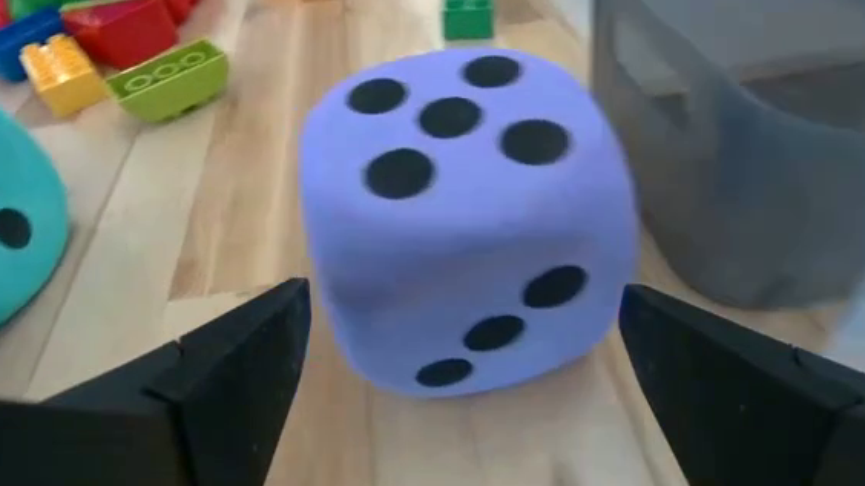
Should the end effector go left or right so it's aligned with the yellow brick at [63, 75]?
left
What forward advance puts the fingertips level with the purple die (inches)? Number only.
0.4
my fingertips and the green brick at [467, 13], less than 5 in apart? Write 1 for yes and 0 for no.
0
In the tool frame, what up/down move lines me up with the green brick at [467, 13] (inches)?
2.6 up
